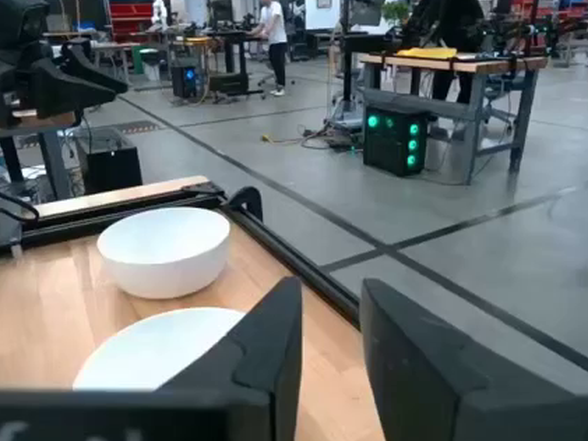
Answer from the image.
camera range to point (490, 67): 2.86 meters.
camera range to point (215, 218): 0.59 meters.
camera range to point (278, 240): 0.63 meters.
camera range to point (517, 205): 3.02 meters.
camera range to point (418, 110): 3.47 meters.
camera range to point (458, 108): 3.29 meters.
